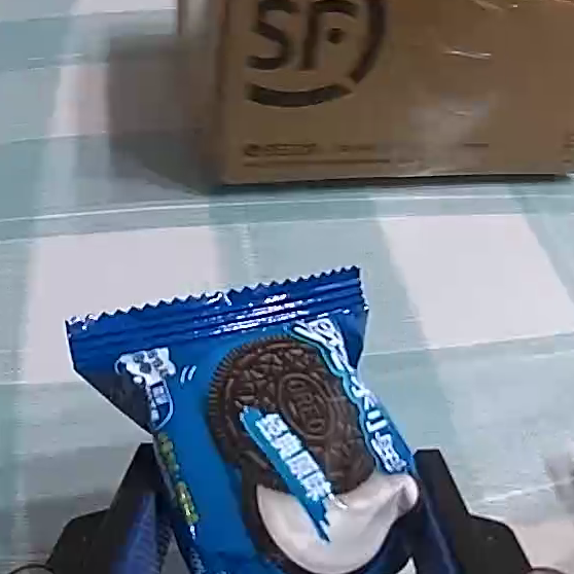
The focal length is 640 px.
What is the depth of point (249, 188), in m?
0.293
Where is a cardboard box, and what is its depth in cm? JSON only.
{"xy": [321, 67], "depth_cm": 24.4}
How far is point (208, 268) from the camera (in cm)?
25.7
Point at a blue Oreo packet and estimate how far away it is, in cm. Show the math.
Position in the image: (287, 471)
Endpoints: (172, 507), (403, 440)
Size in the image = √((403 − 172)² + (507 − 440)²) = 241 px
Physical size ≈ 4.3 cm
Distance = focal length × physical size ÷ size in the image = 640 × 4.3 ÷ 241 = 11.4 cm
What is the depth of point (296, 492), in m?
0.104
